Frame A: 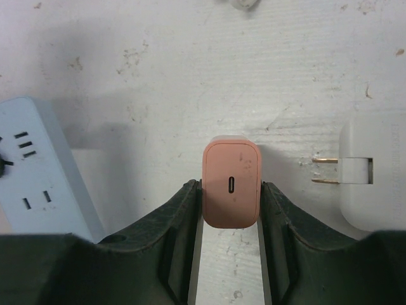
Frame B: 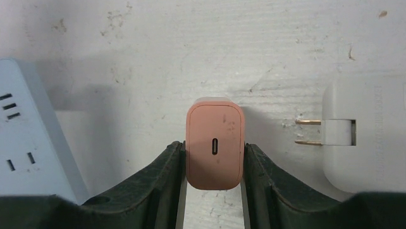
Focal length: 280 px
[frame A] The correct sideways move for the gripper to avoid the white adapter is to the right.
